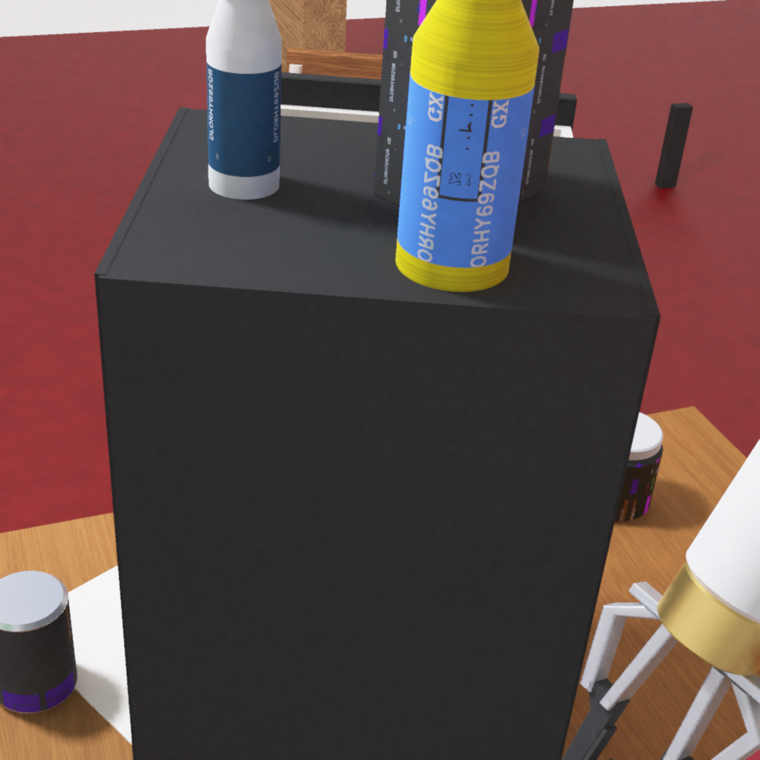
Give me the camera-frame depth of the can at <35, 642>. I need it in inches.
39.8 in

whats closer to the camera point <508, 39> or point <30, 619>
point <508, 39>

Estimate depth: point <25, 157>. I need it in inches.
158.3 in

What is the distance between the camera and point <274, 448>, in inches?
27.5 in

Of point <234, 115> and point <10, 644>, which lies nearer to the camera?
point <234, 115>

